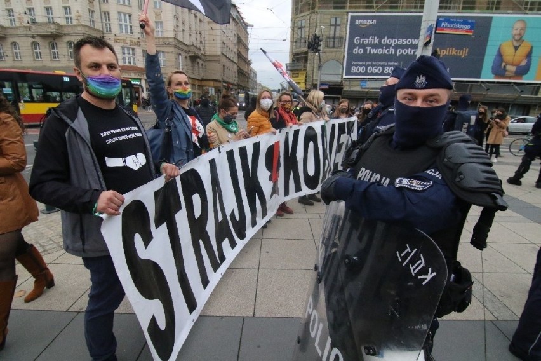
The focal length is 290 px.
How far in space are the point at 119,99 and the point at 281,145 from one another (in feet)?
64.5

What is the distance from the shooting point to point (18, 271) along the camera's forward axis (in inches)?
120

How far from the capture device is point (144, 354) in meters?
2.04

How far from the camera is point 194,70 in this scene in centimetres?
5359

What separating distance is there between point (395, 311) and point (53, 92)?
71.6ft

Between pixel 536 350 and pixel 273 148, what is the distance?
3.16 m

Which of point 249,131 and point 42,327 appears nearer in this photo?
point 42,327

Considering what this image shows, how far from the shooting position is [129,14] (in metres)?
43.1

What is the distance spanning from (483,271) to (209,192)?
123 inches

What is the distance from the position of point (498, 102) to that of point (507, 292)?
37.4 meters

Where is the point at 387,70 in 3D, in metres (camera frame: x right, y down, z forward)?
(10.93, -10.33, 26.80)

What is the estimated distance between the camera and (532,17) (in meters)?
28.2

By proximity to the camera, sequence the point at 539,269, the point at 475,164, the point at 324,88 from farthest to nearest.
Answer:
the point at 324,88 > the point at 539,269 > the point at 475,164

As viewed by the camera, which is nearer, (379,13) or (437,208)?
(437,208)

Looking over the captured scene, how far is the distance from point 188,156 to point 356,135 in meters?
4.24

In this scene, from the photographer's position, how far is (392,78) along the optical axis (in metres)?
3.80

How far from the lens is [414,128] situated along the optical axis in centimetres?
129

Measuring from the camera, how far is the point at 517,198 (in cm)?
608

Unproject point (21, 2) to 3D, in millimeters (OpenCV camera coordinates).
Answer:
(-34068, -24322, 39156)

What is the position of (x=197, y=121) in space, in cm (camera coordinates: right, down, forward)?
(-79, -63, 308)

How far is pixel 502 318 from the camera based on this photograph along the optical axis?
2490 millimetres

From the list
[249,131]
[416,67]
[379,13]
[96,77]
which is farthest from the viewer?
[379,13]

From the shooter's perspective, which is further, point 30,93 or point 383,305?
point 30,93
